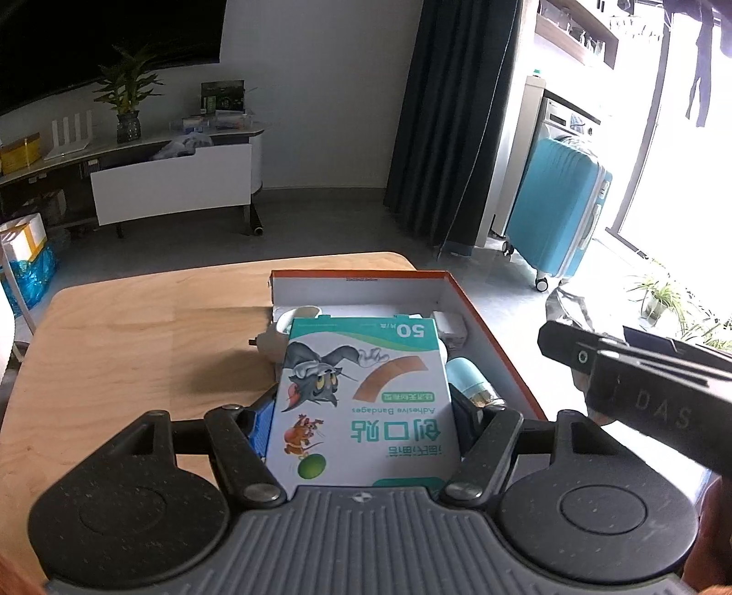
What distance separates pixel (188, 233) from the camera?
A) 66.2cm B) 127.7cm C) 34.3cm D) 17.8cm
B
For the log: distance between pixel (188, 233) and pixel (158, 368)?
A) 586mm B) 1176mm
B
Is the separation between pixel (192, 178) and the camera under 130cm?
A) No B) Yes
B
